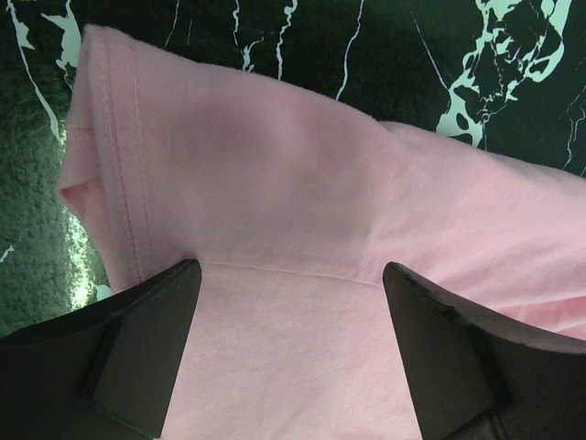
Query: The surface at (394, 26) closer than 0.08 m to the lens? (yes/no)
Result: no
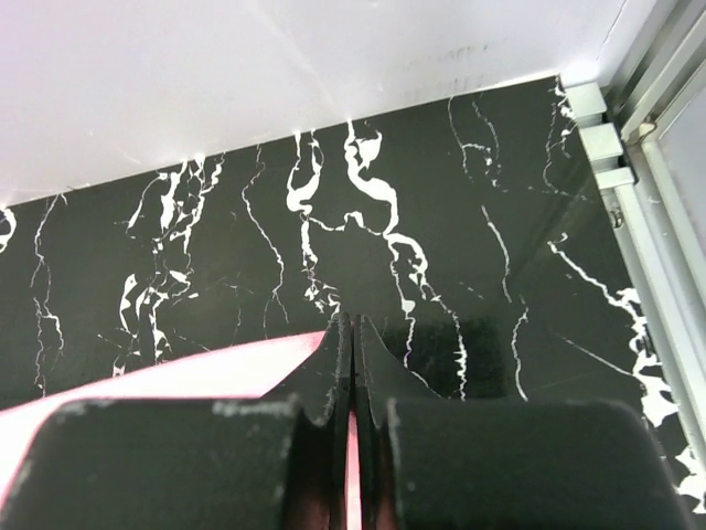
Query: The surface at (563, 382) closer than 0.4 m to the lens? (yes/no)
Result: yes
